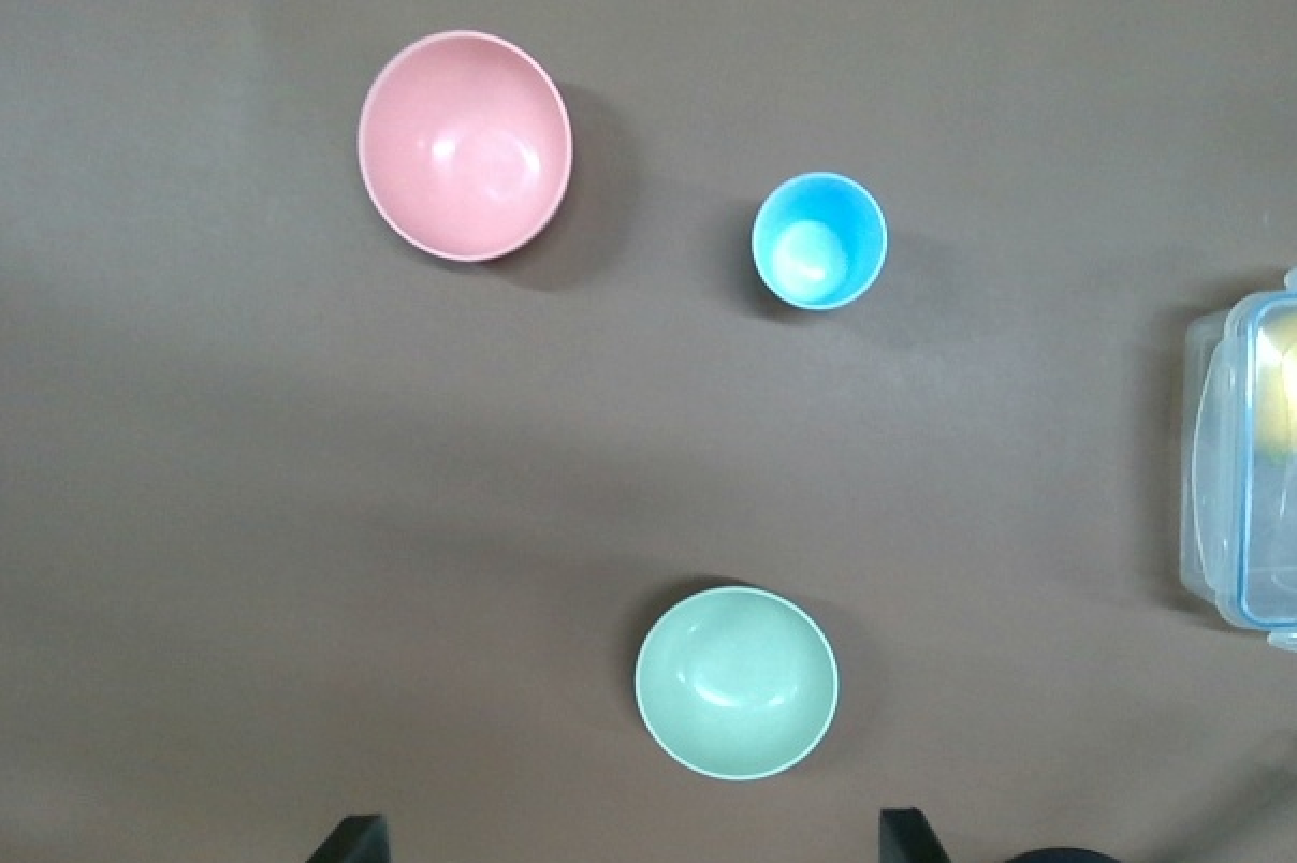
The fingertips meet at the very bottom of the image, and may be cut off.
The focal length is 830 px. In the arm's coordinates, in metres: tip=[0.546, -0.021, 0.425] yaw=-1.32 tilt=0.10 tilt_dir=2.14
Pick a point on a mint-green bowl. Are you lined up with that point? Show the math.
Mint-green bowl: at (737, 677)
Where the gripper would land: (730, 513)
Offset right in the picture ~ 0.005 m
Offset up in the picture ~ -0.118 m
Picture right, in the arm's axes = (cos(yaw), sin(yaw)) = (cos(-1.32), sin(-1.32)) = (0.248, -0.969)
Picture up, in the arm's axes = (-sin(yaw), cos(yaw)) = (0.969, 0.248)
Move = offset right * picture right + offset up * picture up = 0.005 * (0.248, -0.969) + (-0.118) * (0.969, 0.248) = (-0.113, -0.034) m
New position = tip + move = (0.546, -0.021) + (-0.113, -0.034) = (0.433, -0.055) m
Length of the move = sqrt((-0.113)**2 + (-0.034)**2) = 0.118 m
Lined up (within 0.02 m)? 0.118 >= 0.02, so no
